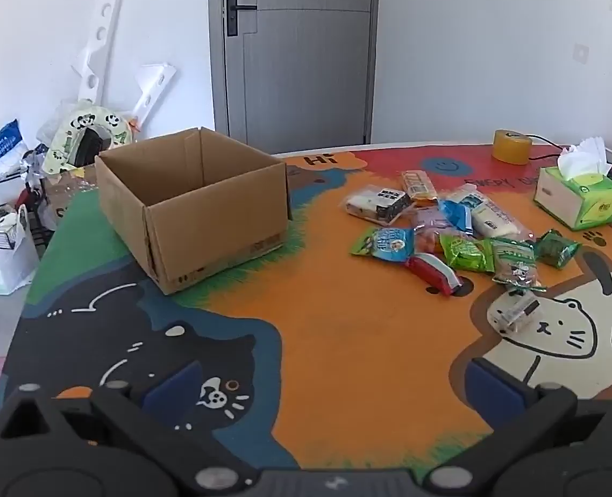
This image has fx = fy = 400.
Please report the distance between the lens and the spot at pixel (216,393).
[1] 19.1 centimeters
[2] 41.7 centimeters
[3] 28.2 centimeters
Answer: 3
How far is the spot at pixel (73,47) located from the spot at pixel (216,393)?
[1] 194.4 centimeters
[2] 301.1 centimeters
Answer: 1
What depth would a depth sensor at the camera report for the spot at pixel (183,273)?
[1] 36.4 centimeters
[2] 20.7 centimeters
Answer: 1
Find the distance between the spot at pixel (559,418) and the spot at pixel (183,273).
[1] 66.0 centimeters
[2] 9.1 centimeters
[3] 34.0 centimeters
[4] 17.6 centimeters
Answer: 3
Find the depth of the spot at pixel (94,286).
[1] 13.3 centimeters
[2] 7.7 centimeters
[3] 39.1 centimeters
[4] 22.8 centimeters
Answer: 3
